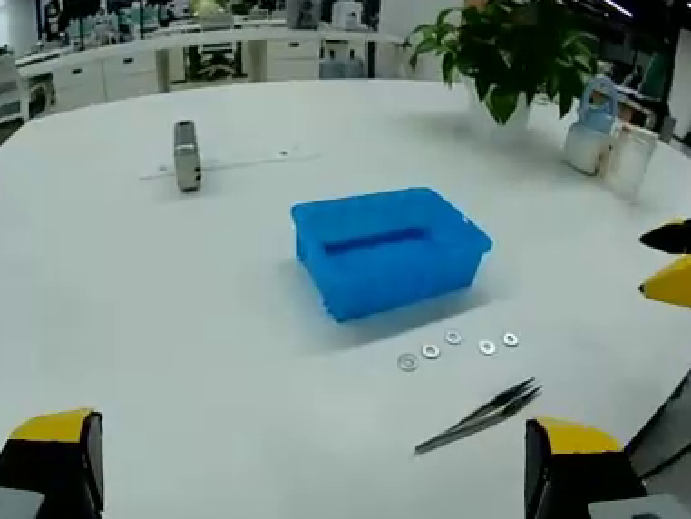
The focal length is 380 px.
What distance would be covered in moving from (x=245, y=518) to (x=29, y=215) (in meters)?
0.495

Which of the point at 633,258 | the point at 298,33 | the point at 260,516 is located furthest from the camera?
the point at 298,33

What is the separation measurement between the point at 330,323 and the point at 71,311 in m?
0.248

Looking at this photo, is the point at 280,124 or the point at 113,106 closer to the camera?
the point at 280,124

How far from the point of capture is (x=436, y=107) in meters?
0.904

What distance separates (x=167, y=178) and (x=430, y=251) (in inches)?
14.97

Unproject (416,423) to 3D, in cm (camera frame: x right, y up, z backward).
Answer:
(5.2, -11.8, -25.5)

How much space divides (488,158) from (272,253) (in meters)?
0.468

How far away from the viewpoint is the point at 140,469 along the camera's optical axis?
201 millimetres

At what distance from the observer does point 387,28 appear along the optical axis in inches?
113.30

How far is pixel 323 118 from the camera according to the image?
0.756 m

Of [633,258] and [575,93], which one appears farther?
[575,93]

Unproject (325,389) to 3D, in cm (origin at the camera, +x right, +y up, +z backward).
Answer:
(-1.4, -9.6, -27.4)

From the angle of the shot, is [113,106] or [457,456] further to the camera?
[113,106]

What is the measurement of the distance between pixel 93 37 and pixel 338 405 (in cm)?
489.8

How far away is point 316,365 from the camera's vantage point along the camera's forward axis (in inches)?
11.43

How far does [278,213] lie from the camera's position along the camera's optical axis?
45.7 centimetres

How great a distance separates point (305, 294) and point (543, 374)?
0.744 ft

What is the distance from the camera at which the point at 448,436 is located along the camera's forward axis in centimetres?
24.7

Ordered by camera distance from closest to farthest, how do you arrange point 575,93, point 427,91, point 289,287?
point 289,287, point 575,93, point 427,91

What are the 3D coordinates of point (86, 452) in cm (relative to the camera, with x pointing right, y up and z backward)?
(-6.0, -4.8, -6.8)

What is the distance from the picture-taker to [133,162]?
54.6 cm

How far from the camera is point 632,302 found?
369 millimetres
